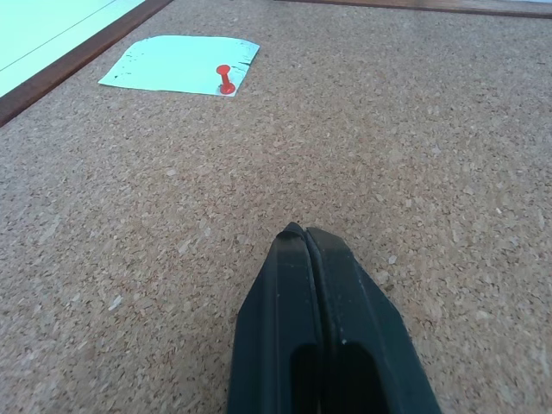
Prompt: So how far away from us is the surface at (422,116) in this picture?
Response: Depth: 5.6 in.

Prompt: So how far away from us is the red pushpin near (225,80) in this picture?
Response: Depth: 6.4 in.

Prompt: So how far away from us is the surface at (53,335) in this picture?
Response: Depth: 3.7 in.

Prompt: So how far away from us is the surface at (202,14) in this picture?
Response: Depth: 9.1 in.

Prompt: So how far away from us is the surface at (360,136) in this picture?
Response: Depth: 5.4 in.

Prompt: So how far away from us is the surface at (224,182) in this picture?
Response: Depth: 5.0 in.

